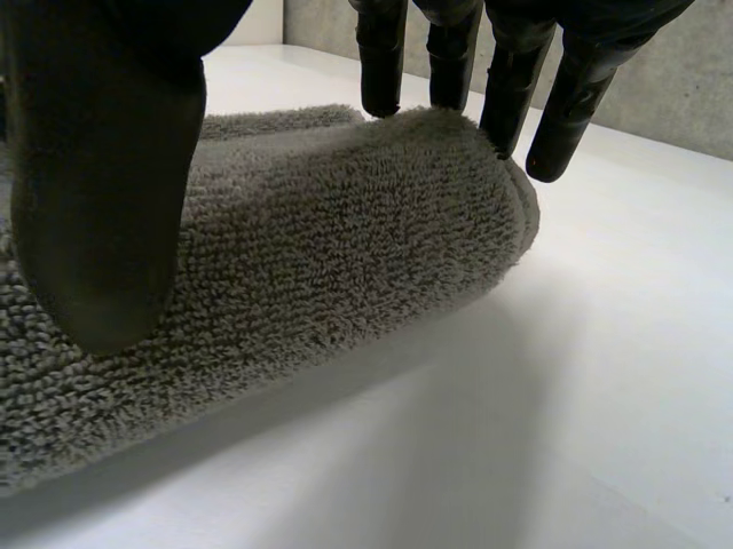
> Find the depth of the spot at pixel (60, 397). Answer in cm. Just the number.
10.3
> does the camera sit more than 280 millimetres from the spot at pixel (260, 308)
No
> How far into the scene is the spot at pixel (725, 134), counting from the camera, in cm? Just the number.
51.3
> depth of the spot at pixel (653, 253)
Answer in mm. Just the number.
288
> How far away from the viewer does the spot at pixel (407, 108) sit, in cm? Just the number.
53.2
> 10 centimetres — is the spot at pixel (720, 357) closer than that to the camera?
No
